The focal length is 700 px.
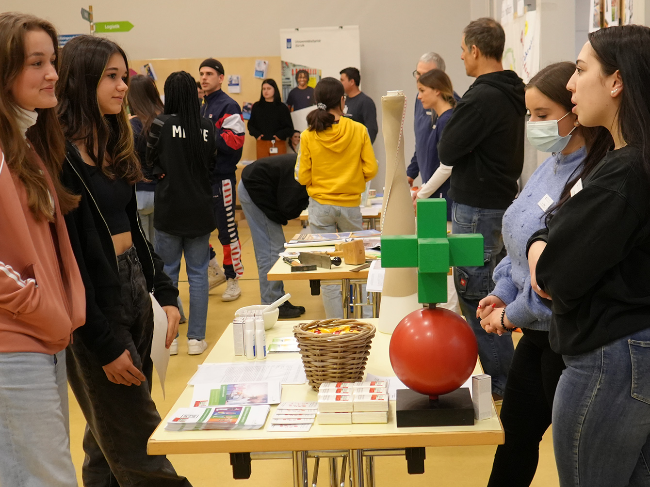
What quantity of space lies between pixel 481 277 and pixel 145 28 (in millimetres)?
7470

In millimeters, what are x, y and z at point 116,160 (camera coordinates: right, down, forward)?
(-579, -232, 1960)

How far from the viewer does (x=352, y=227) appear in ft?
14.4

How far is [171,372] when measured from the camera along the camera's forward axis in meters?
4.11

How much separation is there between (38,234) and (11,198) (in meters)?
0.11

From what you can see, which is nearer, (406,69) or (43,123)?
(43,123)

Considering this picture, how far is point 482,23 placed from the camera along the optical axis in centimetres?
338

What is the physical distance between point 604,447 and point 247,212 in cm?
347

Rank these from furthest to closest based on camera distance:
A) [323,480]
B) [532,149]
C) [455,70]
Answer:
[455,70]
[532,149]
[323,480]

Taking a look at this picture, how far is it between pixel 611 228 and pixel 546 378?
627 mm

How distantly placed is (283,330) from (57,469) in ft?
2.96

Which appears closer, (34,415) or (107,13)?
(34,415)

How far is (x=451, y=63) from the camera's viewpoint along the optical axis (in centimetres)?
926

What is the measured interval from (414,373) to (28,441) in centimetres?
83

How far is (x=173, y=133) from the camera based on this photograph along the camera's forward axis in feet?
13.3

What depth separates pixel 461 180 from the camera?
132 inches

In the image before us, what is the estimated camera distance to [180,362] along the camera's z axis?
14.0 feet

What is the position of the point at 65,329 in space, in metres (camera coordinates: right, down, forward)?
(-0.57, 0.19, 1.54)

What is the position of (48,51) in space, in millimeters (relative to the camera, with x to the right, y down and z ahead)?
(-601, -418, 1537)

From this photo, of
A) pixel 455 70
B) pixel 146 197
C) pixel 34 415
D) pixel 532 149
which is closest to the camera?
pixel 34 415

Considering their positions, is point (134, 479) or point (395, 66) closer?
point (134, 479)

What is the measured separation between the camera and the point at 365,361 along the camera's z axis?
1.74m

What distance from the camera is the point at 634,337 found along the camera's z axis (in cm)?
141
